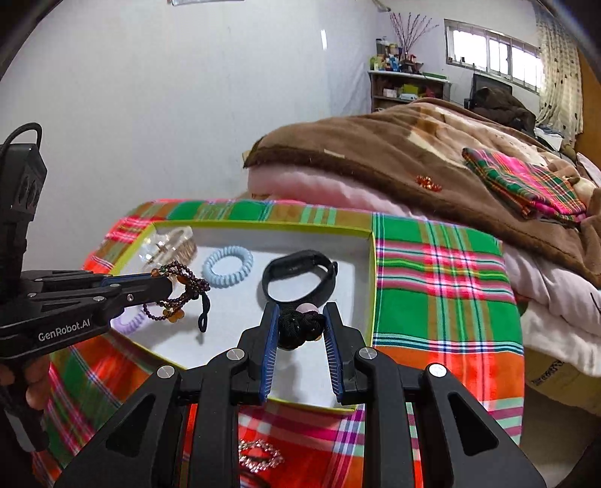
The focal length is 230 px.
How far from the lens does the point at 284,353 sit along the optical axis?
16.1 centimetres

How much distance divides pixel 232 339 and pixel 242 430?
0.076 metres

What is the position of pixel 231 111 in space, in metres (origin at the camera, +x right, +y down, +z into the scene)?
(-0.322, -0.677, 0.929)

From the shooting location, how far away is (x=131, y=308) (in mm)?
205

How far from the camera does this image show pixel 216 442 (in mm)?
38

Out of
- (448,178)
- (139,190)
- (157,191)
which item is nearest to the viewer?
(448,178)

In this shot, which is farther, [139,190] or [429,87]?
[429,87]

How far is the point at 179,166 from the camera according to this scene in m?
0.864

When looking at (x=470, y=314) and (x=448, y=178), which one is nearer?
(x=470, y=314)

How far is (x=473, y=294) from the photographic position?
169 millimetres

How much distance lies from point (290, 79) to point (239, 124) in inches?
17.88

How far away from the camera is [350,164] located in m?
0.364

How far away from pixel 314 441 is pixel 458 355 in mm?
123

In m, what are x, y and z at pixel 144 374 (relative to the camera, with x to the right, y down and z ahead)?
(-0.139, 0.110, 0.151)

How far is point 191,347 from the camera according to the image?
6.69 inches

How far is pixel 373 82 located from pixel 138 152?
2056mm

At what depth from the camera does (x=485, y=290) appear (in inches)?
6.66
